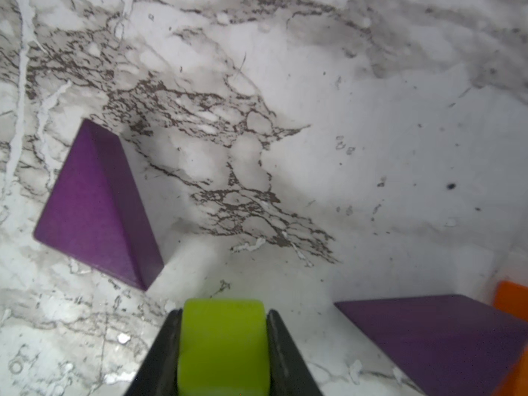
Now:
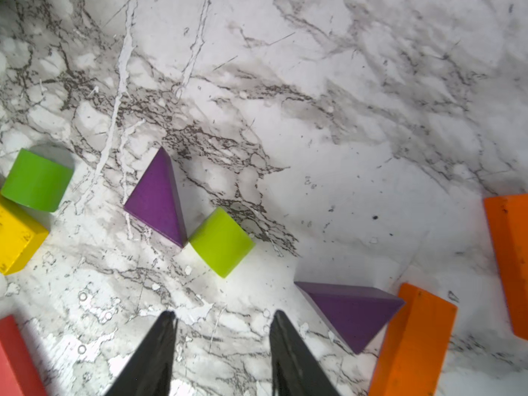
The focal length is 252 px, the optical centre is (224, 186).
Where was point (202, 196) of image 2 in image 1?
[177, 191]
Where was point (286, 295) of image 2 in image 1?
[324, 324]
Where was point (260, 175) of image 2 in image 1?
[264, 145]
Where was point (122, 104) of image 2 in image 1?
[31, 61]
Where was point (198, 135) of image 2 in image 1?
[158, 94]
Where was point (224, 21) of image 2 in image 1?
out of view
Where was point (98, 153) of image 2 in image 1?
[6, 146]
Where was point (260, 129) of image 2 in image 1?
[257, 71]
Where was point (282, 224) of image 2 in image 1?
[306, 217]
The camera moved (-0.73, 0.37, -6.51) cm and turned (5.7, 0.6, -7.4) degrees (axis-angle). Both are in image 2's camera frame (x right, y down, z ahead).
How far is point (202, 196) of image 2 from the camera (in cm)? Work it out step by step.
Match in image 1: (177, 191)
Lens distortion: small
Without the rotation = (177, 191) rotated by (-5.7, -0.6, 7.4) degrees = (172, 210)
Shift in x = 172 - 202 = -30 px
Pixels from centre = 172 - 224 = -52 px
Depth = (focal length * move right - pixels from centre * move ahead) / shift = (252 * (-0.73) - (-52) * (-6.51)) / (-30) = (-183.96 - 338.52) / (-30) = -522.48 / (-30) = 17.4 cm
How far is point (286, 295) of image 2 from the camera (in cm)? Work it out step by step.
Match in image 1: (324, 324)
Lens distortion: small, but non-square pixels can throw off triangulation
Depth ≈ 17.0 cm
